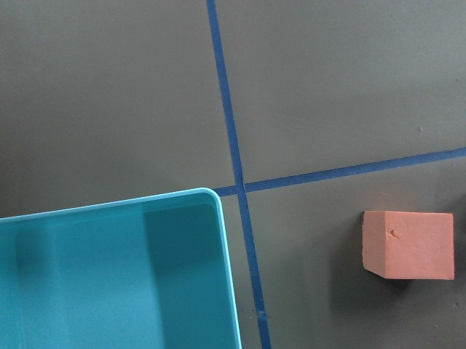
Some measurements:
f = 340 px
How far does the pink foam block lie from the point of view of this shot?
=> 307 mm
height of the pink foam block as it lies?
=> 62 mm
